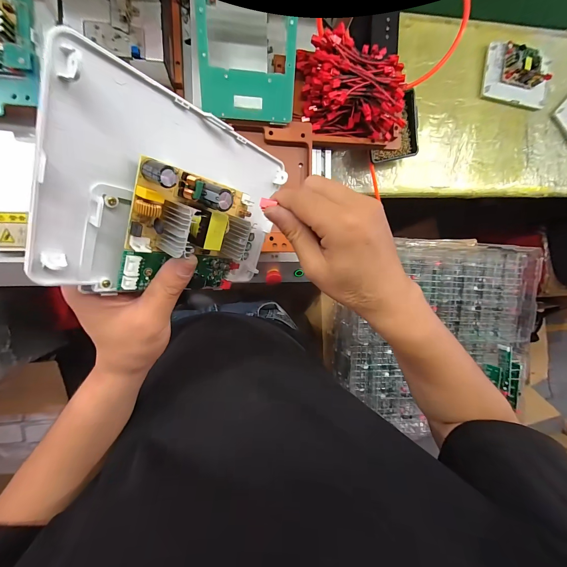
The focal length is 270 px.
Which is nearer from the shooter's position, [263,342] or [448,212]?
[263,342]

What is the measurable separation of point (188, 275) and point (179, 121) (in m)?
0.103

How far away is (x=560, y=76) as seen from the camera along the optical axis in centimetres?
66.9

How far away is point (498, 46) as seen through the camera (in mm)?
642

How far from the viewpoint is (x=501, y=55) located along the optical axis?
25.28 inches

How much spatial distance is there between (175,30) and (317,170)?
0.300 meters

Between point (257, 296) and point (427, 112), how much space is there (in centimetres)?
98.7

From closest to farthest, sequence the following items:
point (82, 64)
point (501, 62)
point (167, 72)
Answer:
point (82, 64) → point (167, 72) → point (501, 62)

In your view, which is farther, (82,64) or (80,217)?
(80,217)

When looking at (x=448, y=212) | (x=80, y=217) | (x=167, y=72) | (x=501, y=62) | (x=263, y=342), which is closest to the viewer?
(x=80, y=217)

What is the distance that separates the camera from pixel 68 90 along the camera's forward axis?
0.425 ft

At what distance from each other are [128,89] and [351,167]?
57.3 centimetres

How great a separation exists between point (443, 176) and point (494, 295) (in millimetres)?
321

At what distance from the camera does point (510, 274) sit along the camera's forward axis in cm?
53.9

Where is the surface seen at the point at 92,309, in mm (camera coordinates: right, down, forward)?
(-134, 18, 188)

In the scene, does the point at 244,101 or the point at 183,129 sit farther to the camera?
the point at 244,101

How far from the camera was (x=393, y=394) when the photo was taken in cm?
52.4

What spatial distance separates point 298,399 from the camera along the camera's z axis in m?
0.263

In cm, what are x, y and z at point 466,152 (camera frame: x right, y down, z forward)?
(46.6, -33.3, 68.1)

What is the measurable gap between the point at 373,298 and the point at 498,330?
520 mm

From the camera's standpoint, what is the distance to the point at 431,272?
0.532 metres

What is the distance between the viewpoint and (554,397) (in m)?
1.776

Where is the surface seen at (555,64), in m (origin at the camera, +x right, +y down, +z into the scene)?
(0.671, -0.539, 0.659)
